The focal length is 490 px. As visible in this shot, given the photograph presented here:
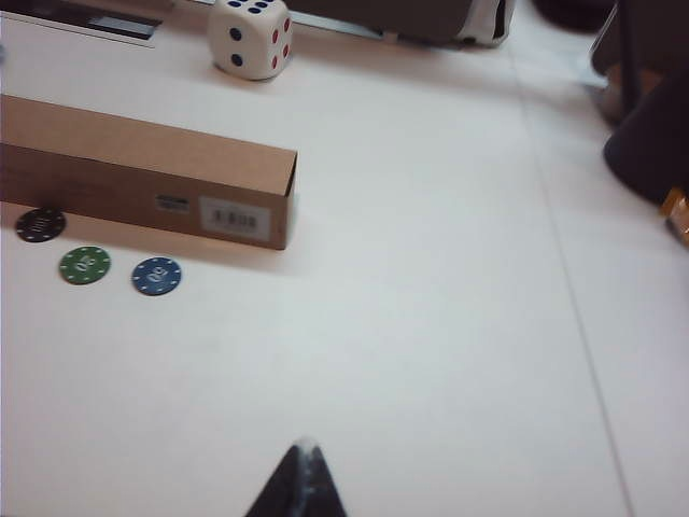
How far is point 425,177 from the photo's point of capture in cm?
55.1

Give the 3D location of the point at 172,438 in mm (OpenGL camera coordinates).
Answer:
(-118, -121, -326)

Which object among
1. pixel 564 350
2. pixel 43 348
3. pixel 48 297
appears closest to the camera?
pixel 43 348

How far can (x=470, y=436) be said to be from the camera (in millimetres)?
359

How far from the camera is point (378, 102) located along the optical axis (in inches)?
25.00

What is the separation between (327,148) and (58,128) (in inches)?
10.35

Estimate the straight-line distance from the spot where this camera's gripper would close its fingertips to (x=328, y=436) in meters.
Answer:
0.26

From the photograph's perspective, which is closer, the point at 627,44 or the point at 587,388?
the point at 587,388

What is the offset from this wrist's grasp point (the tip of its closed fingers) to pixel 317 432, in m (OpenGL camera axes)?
(-0.015, -0.086, -0.248)

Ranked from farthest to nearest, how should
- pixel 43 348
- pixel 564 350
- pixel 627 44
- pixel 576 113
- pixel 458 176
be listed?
pixel 576 113 → pixel 627 44 → pixel 458 176 → pixel 564 350 → pixel 43 348

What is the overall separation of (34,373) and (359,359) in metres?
0.23

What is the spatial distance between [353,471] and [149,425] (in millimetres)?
140

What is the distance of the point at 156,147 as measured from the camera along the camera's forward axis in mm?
412

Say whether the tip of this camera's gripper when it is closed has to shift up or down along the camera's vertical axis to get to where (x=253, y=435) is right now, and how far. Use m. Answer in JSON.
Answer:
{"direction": "down", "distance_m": 0.085}

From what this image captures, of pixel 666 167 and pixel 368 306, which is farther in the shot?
pixel 666 167

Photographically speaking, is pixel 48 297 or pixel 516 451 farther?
pixel 48 297

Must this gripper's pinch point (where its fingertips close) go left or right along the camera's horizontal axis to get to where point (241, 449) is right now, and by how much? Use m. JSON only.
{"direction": "left", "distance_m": 0.064}

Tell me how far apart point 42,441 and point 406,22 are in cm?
66.8

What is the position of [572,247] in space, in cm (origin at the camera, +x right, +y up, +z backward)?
(23.0, 1.0, -51.2)

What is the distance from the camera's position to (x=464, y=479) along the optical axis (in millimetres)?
338

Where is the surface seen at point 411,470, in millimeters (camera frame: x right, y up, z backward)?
(42, -146, -336)

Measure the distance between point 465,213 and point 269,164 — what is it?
0.22 metres

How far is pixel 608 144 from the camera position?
0.64m

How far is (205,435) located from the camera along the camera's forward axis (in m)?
0.33

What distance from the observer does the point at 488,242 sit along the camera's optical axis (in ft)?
1.63

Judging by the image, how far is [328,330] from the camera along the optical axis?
0.40 m

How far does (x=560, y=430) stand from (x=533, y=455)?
0.109 feet
